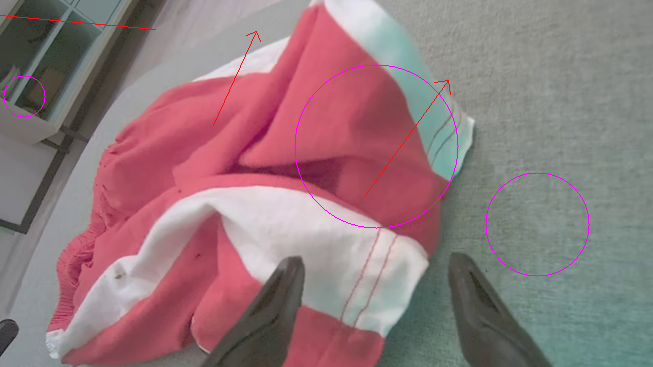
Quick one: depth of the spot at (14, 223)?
1868 mm
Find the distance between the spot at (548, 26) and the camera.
148 mm
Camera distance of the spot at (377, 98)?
104 mm
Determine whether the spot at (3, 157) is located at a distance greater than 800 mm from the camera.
yes
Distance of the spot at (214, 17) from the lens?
1647 mm
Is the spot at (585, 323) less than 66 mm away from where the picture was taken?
no
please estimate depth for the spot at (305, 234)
106 mm
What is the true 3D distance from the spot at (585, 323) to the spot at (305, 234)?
88 mm
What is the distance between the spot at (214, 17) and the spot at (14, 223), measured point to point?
1391 mm
